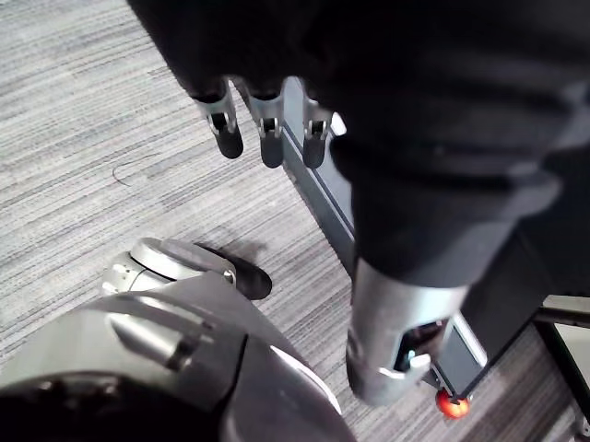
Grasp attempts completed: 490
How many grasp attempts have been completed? 490 grasp attempts
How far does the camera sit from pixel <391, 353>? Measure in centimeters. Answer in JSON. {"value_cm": 9.3}
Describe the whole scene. The view looks down past a robot hand with black and silver fingers toward a grey, streaky floor. A silver and black robot part is at the lower left, and a dark piece of furniture or equipment stands on the right. A small round red object is near the bottom right.
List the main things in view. Robot fingers, silver and black robot part, grey floor, dark furniture-like object, round red object.
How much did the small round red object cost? Can't tell from the photo.
